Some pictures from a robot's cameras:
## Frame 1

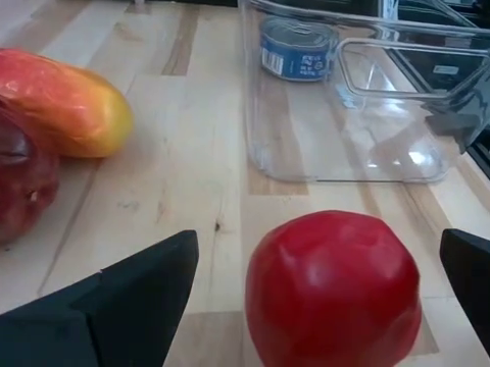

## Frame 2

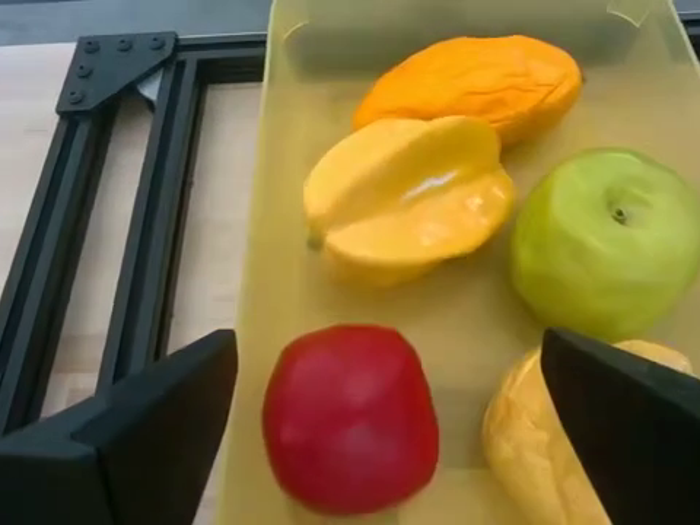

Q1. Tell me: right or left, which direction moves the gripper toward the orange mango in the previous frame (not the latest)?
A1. Left

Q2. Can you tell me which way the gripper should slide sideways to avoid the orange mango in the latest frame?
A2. Left

